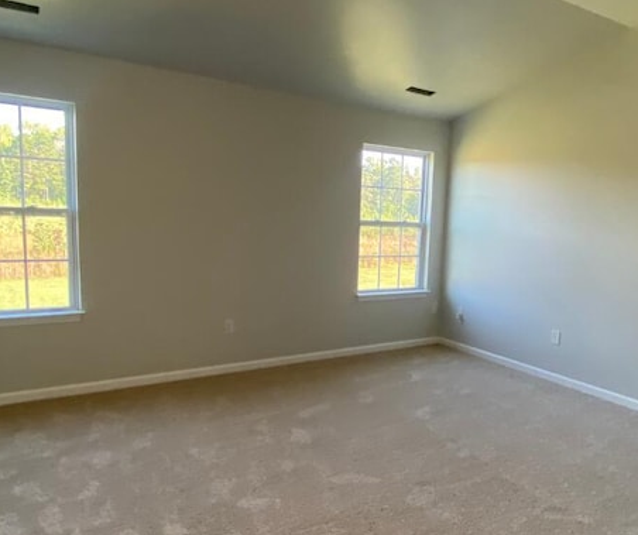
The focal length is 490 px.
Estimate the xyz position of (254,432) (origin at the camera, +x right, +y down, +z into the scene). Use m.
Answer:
(-0.40, 1.04, 3.17)

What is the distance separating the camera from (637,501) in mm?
2443

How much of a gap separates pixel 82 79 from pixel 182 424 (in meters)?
2.49

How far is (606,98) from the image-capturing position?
3678 mm

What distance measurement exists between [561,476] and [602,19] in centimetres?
307

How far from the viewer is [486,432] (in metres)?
3.21

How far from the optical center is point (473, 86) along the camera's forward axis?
4.34 m

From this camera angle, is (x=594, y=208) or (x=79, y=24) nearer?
(x=79, y=24)

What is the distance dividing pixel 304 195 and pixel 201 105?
1.16m

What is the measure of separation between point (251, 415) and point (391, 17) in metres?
2.83

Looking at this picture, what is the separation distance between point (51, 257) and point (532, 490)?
11.5ft

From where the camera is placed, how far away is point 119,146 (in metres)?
3.71

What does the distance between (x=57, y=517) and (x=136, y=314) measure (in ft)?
5.96

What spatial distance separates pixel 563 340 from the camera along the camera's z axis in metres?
4.12

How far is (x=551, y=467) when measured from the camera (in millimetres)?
2768

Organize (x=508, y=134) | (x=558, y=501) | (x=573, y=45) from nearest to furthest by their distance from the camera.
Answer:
(x=558, y=501), (x=573, y=45), (x=508, y=134)

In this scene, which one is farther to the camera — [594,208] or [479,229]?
[479,229]

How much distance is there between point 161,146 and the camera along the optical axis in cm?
386

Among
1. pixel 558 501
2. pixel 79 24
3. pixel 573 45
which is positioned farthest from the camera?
pixel 573 45

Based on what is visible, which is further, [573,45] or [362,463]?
[573,45]

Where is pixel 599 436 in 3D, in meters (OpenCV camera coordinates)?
(1.84, 1.11, 3.17)

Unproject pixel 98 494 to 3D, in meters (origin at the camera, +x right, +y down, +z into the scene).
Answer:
(-1.07, 1.10, 2.49)

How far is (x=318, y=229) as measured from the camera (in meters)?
4.63
